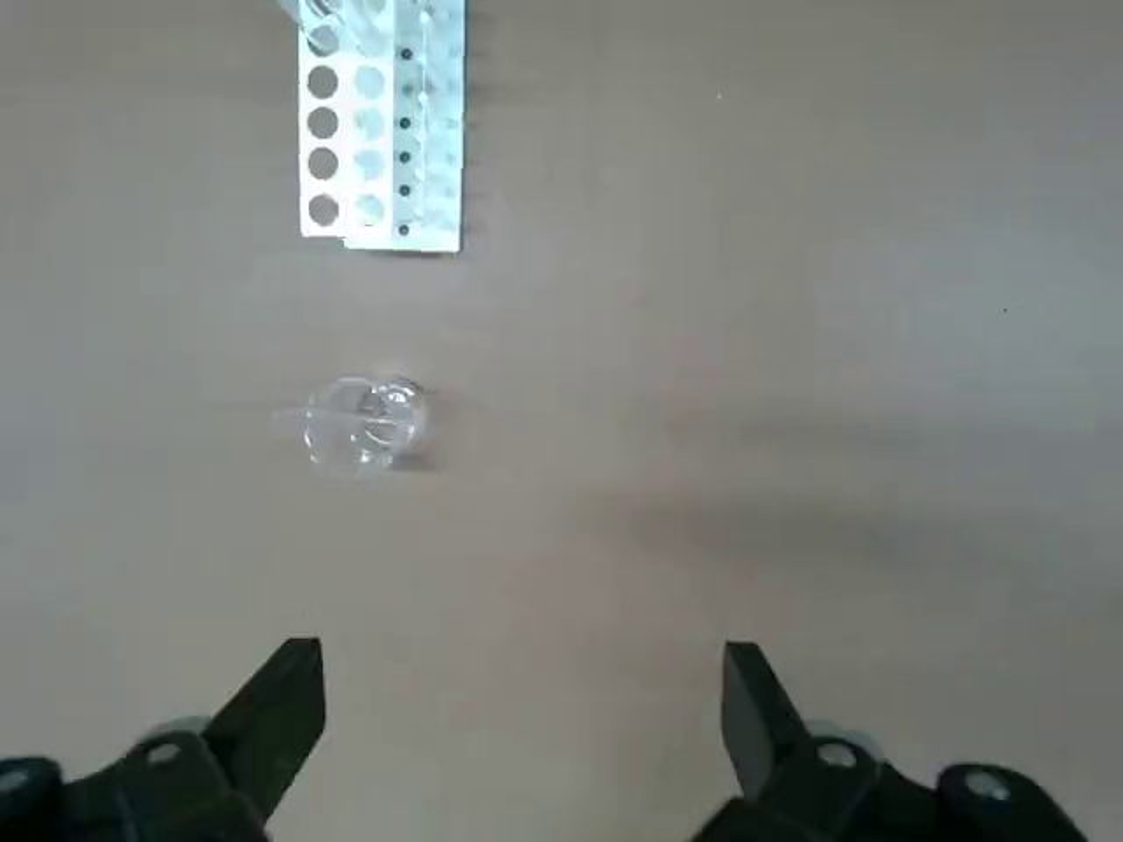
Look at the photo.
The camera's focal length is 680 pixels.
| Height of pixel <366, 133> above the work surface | 4 inches. |
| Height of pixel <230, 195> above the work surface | 0 inches. |
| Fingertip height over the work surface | 18 inches. |
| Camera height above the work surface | 24 inches. |
